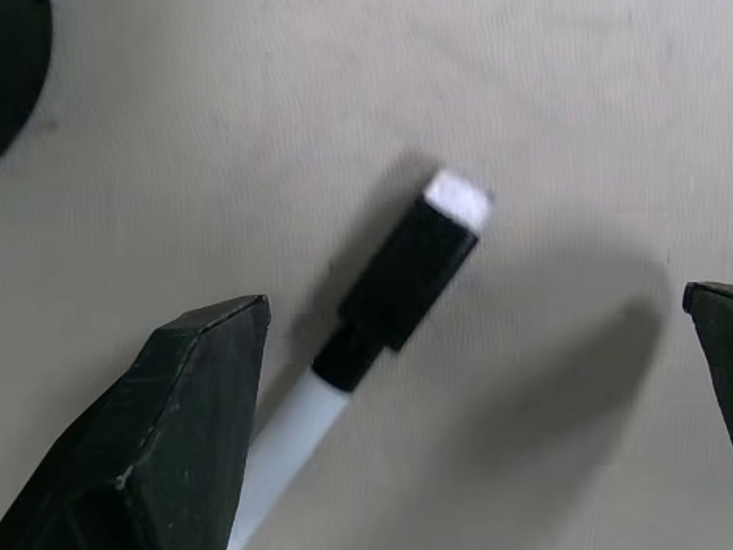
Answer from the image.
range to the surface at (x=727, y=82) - 102 mm.
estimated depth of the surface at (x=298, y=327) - 107 mm.
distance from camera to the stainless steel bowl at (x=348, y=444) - Can't see any stainless steel bowl.
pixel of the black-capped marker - (x=369, y=319)
